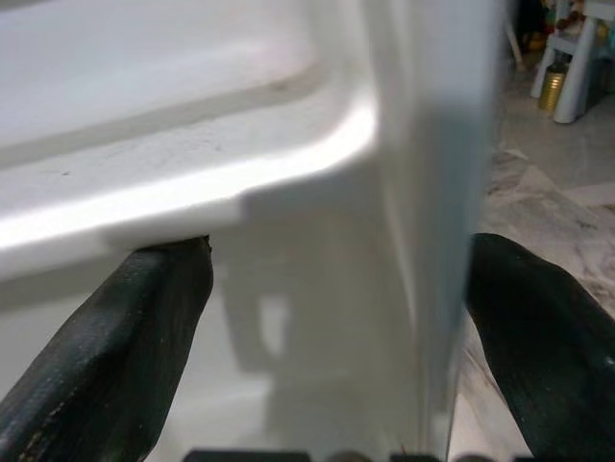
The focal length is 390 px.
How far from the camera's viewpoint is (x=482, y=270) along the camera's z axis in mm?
89

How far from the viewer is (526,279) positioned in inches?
3.02

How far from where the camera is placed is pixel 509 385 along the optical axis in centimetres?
8.5

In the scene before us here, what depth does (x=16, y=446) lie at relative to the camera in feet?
0.280

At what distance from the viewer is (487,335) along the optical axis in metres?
0.093

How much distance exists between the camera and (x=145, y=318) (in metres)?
0.067

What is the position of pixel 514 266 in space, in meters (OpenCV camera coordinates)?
(0.042, 0.007, 0.080)

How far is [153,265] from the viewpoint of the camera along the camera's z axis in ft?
0.249

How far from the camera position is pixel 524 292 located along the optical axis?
0.255ft

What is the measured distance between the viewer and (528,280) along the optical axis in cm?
7.6

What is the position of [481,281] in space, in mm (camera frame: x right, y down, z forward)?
(39, 12, 90)
